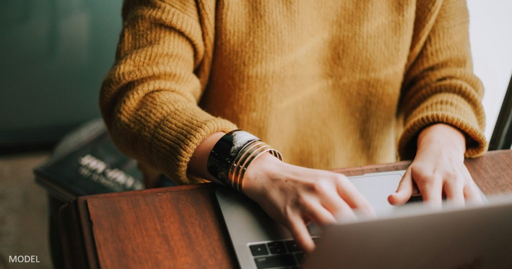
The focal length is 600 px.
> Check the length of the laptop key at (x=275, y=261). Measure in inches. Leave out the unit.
1.6
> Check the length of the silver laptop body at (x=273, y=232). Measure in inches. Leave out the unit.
11.0
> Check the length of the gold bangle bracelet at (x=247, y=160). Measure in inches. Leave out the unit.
2.4
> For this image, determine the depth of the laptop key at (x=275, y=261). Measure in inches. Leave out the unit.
24.7
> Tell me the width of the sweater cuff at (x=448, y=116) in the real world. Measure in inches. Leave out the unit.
3.8
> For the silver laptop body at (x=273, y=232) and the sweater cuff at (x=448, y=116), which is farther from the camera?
sweater cuff
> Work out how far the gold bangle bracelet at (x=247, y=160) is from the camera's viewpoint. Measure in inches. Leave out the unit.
28.1
